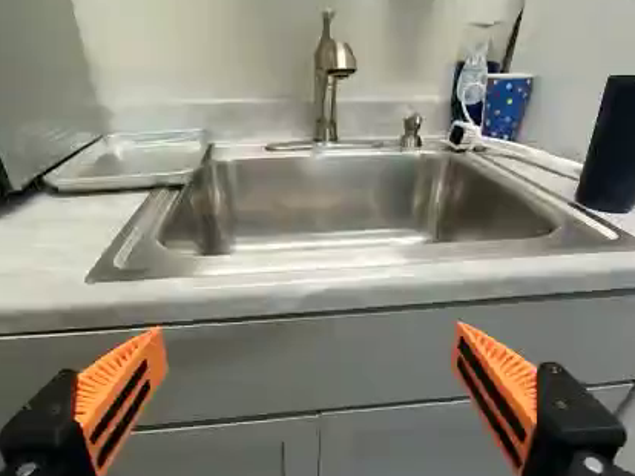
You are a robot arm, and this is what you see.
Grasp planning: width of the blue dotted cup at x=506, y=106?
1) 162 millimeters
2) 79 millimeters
2
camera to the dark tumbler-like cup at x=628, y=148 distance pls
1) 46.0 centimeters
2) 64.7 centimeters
1
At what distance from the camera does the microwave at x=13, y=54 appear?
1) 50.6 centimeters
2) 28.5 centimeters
1
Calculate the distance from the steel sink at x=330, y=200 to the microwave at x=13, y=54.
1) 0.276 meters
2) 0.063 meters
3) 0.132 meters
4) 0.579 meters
4
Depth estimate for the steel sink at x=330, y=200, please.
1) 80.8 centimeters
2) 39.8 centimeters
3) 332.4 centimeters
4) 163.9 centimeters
1
